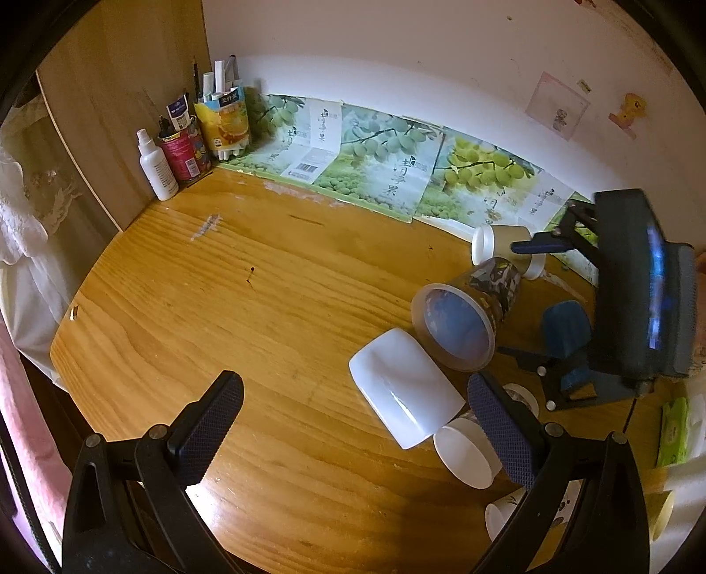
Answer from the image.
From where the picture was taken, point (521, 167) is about 0.291 metres away.
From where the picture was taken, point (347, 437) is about 0.219 metres away.
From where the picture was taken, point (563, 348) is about 0.228 metres away.
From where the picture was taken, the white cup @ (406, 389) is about 0.193 metres away.
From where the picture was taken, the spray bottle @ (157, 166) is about 0.293 metres away.
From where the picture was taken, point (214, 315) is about 0.266 metres away.
